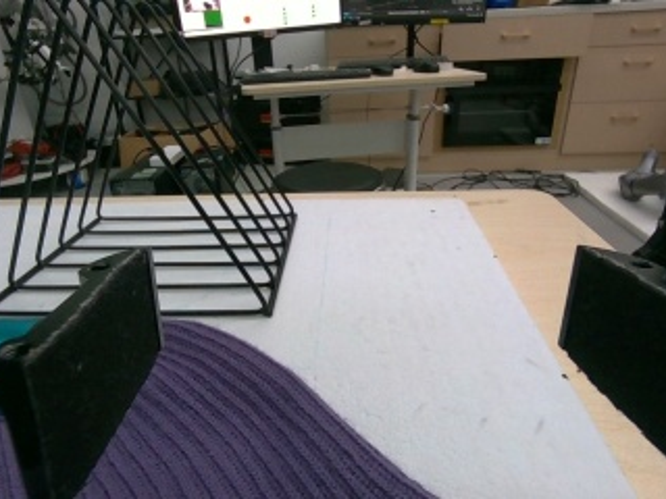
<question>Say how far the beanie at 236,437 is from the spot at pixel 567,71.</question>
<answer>Just about 9.1 feet.</answer>
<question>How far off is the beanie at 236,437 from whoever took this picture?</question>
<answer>0.6 feet, roughly.</answer>
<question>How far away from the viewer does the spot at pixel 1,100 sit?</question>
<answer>The spot at pixel 1,100 sits about 8.4 feet away.</answer>
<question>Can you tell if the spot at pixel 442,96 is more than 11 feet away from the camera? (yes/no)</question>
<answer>no</answer>
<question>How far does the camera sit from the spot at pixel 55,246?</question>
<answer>The camera is 1.2 feet from the spot at pixel 55,246.</answer>
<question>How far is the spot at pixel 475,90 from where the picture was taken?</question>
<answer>Its depth is about 8.3 feet.</answer>
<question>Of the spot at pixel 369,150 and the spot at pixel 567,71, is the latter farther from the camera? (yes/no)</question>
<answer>yes</answer>
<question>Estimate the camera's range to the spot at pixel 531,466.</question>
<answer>Approximately 0.6 feet.</answer>
